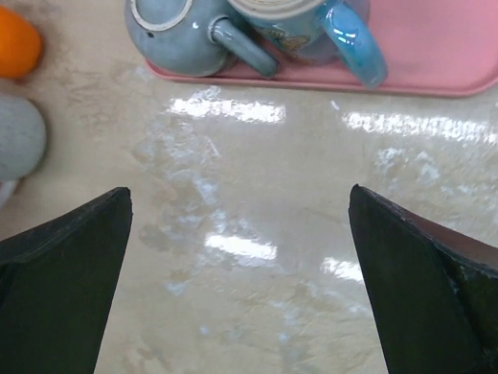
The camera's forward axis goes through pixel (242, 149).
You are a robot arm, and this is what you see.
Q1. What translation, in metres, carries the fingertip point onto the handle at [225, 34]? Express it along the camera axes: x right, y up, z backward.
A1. (-0.010, 0.098, -0.113)

